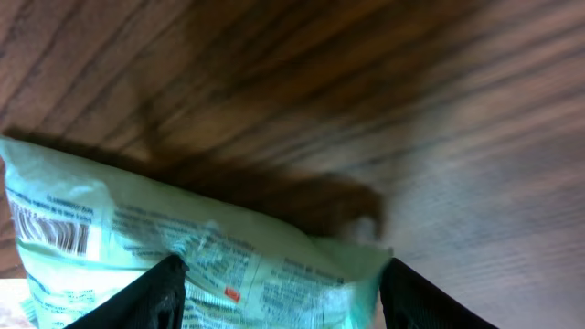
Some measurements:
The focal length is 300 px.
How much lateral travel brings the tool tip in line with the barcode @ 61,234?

7.1 centimetres left.

